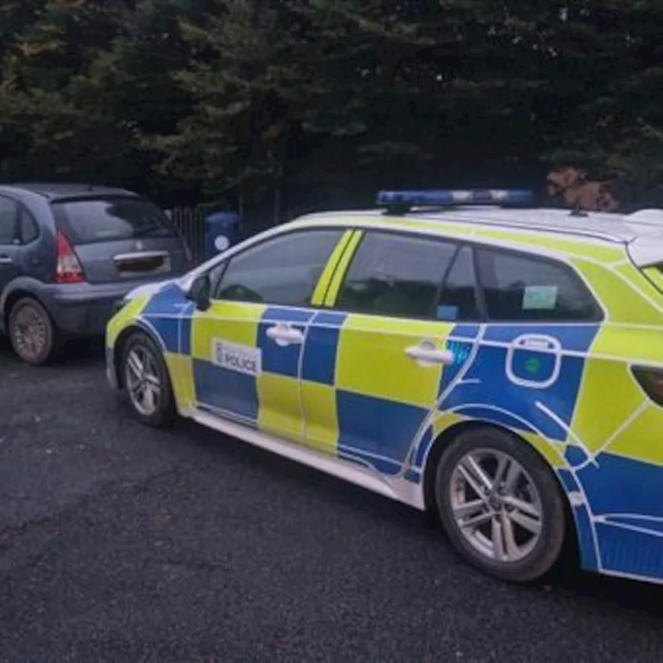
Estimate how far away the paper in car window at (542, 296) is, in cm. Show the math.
Edge pixels: (522, 298), (557, 298)
True size ~ 13.7 cm
Size in pixels = 557 - 522 = 35 px
Focal length ~ 1030 px
Distance = focal length * true size / size in pixels = 1030 * 13.7 / 35 = 403.2 cm
